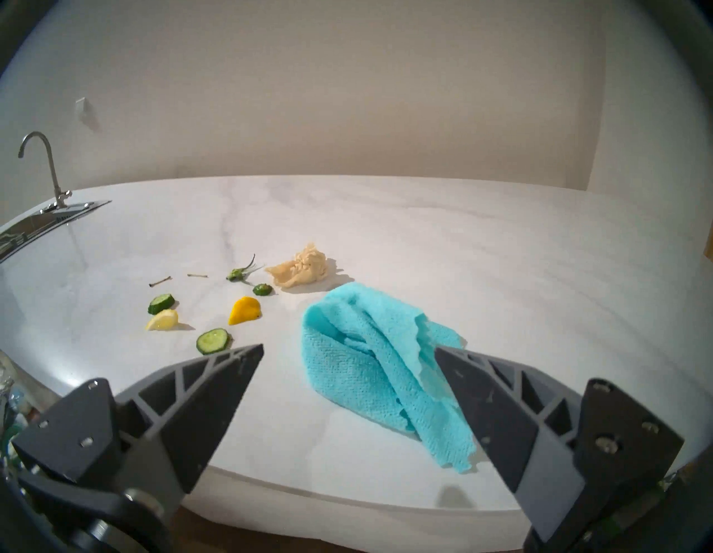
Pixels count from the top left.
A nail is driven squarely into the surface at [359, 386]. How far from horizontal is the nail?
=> about 51 degrees
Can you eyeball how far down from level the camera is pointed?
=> about 31 degrees
